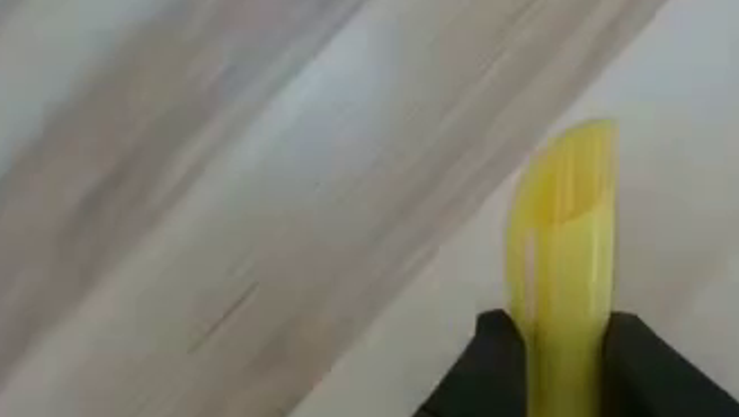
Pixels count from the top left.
### What distance separates the spot at x=704, y=382 from the camera?
3.1 inches

### How far does the spot at x=136, y=109 lie from the point of view of this shot?
5.9 inches

### Along the viewing direction, how far away is the spot at x=5, y=55?
6.0 inches

### How far does the camera sit from the spot at x=555, y=113?
5.6 inches

### Tell me the distance from the viewpoint to the spot at x=494, y=64.
5.6 inches

### How far does the camera sit from the spot at x=557, y=127?
5.5 inches

### The spot at x=494, y=64 to the spot at x=704, y=382, how far?
3.2 inches

### Quick one: depth of the spot at x=1, y=145?
6.0 inches

